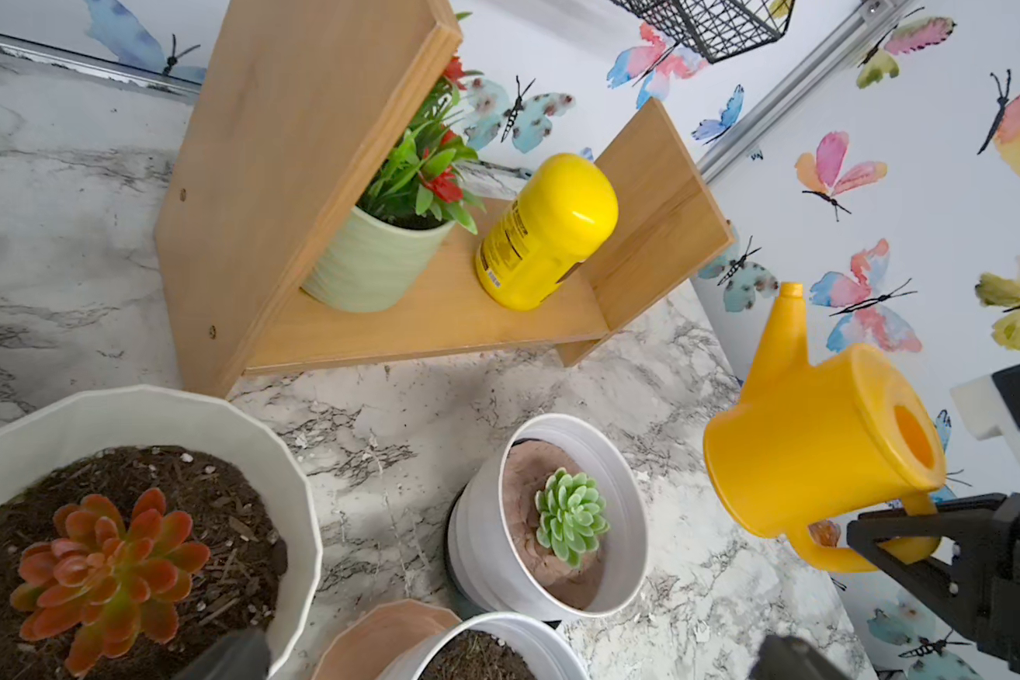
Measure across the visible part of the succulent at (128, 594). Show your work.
True size ≈ 6.0 cm
Endpoints: (59, 537), (175, 633)
Size in pixels = √((175 - 59)² + (633 - 537)²) = 151 px
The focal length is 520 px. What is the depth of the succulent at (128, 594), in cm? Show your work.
Distance from the camera = focal length · true size / size in pixels = 520 · 6.0 / 151 = 20.7 cm
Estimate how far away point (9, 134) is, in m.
0.37
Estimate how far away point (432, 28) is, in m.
0.17
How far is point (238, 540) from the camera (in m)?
0.27
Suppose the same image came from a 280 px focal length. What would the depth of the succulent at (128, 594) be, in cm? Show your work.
Distance from the camera = focal length · true size / size in pixels = 280 · 6.0 / 151 = 11.1 cm
